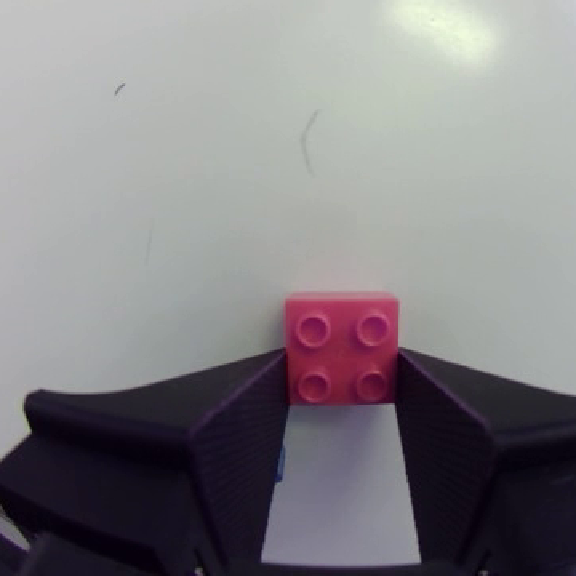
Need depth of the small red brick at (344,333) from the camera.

98 mm.

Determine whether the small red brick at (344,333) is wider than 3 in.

No.

